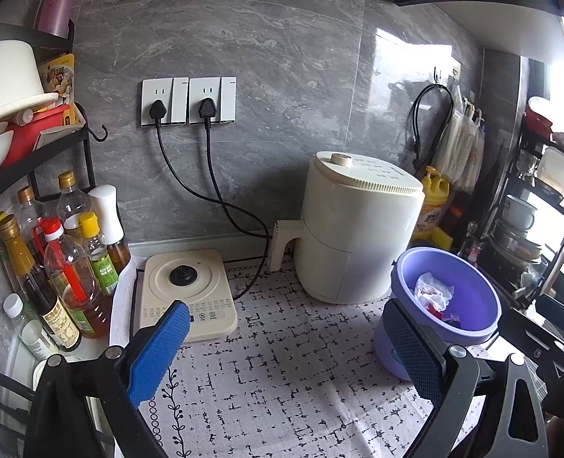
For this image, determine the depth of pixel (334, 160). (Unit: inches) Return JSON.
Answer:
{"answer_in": 15.6}
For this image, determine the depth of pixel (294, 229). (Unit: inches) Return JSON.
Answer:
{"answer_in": 18.1}
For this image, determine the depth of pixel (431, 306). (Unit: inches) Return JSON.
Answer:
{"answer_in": 11.9}
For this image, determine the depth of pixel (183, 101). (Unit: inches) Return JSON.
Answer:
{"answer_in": 14.3}
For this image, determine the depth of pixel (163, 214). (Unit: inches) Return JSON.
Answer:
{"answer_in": 18.4}
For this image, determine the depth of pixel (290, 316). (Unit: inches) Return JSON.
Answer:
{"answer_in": 16.8}
